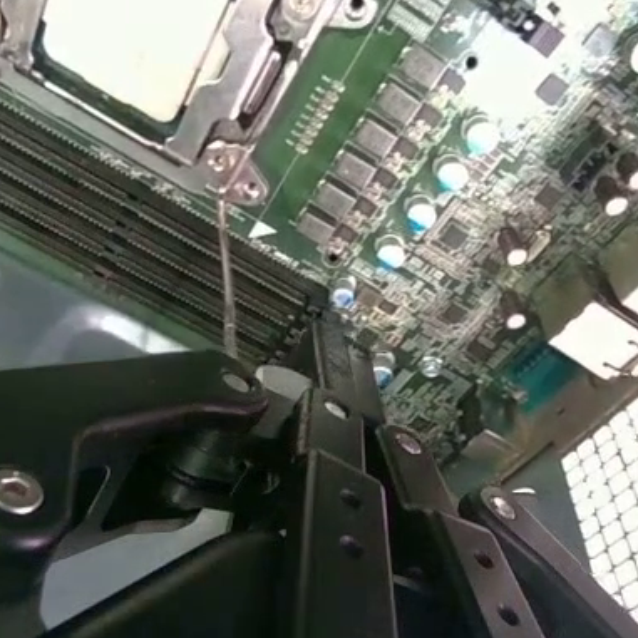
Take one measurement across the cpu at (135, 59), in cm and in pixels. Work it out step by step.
Physical size ≈ 4.0 cm
Opposite edges: (52, 59), (200, 59)
Apparent size = 200 - 52 = 148 px
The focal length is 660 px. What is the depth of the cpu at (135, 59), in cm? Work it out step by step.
Distance = focal length · physical size / apparent size = 660 · 4.0 / 148 = 17.8 cm
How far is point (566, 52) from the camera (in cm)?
16.7
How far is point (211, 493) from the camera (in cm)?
11.0
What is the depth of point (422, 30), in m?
0.168
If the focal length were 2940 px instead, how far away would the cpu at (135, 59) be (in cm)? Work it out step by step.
Distance = focal length · physical size / apparent size = 2940 · 4.0 / 148 = 79.5 cm
